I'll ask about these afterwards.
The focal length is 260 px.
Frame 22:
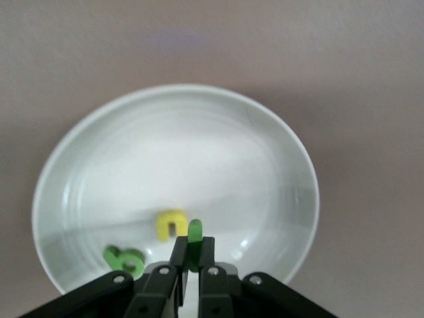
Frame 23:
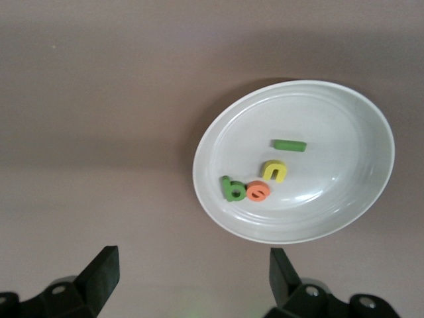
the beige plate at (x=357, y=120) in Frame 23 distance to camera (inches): 9.4
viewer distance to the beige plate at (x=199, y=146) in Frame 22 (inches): 7.2
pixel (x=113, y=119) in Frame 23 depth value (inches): 10.3
